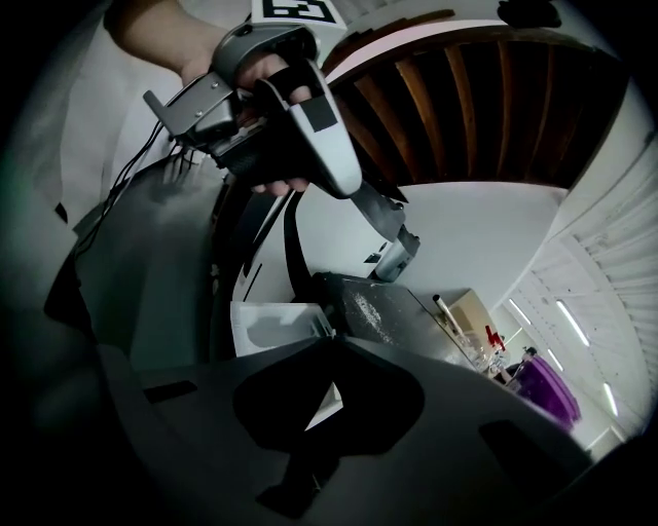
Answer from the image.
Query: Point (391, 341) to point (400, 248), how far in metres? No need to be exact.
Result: 0.95 metres.
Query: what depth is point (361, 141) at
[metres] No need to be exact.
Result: 1.13 metres.
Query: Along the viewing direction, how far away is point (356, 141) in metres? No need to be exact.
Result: 1.14 metres.
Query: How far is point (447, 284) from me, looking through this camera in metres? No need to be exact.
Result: 1.23 metres.
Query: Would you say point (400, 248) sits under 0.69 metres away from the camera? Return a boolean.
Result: False
